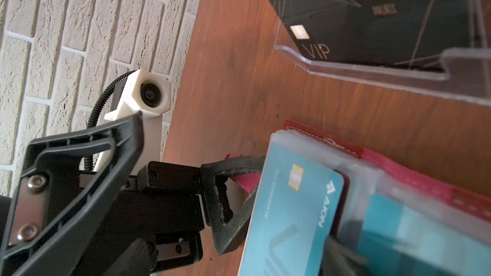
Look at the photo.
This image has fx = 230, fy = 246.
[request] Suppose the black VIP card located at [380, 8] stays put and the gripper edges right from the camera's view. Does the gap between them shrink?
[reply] yes
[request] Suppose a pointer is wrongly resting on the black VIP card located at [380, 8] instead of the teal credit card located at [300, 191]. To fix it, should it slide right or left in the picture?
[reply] left
